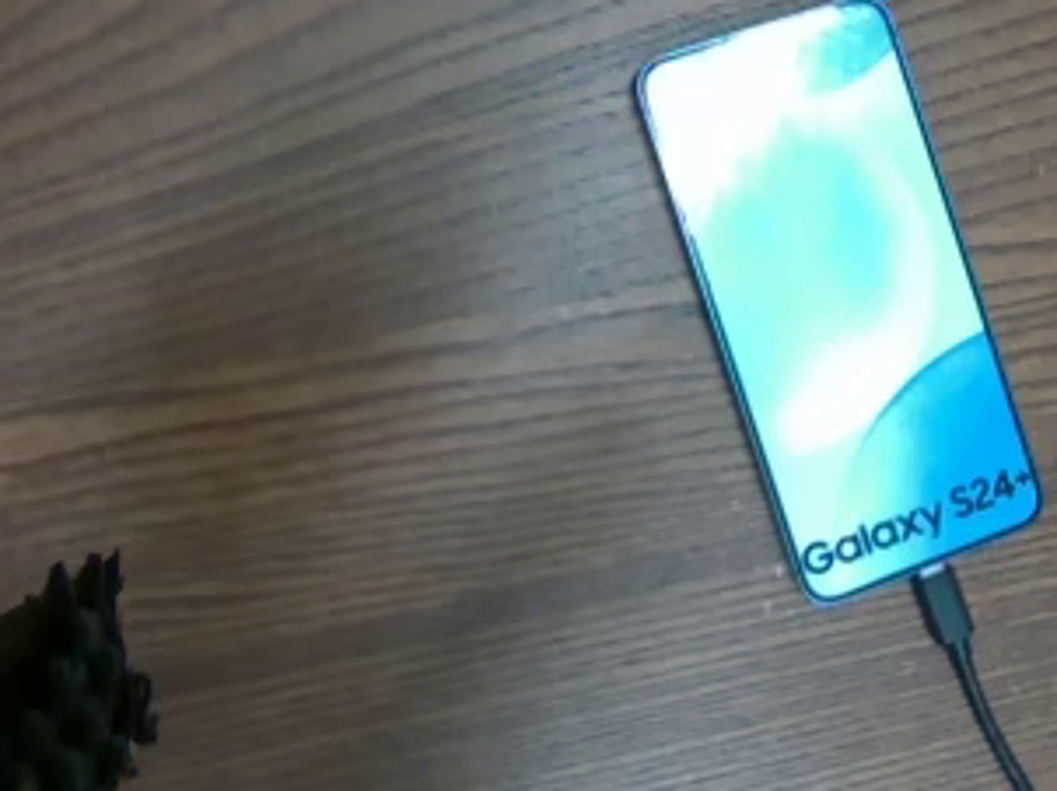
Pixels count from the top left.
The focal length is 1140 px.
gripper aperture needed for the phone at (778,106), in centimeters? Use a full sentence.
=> The phone at (778,106) is roughly 7.4 cm across.
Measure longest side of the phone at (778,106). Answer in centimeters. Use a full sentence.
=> Measured end to end, the phone at (778,106) is approximately 15.7 cm.
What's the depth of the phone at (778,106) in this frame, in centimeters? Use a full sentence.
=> From the lens, the phone at (778,106) is about 31.5 cm away.
